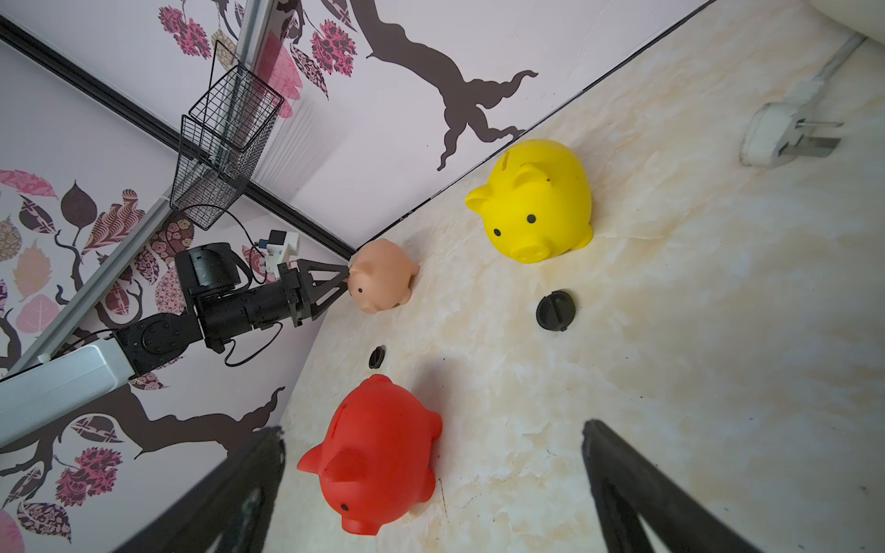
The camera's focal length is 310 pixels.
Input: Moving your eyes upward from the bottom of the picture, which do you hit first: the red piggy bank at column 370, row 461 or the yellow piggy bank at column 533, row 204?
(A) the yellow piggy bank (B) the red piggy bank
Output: B
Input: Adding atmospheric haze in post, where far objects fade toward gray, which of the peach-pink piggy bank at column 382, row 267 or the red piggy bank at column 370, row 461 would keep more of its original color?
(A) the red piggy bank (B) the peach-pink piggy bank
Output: A
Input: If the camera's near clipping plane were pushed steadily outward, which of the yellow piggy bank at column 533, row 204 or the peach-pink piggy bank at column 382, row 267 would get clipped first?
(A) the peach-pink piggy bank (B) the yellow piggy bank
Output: B
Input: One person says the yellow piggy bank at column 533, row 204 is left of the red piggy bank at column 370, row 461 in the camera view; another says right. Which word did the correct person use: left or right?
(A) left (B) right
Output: B
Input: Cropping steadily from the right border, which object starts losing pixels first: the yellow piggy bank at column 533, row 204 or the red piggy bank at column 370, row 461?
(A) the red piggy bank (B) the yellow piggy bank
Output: B
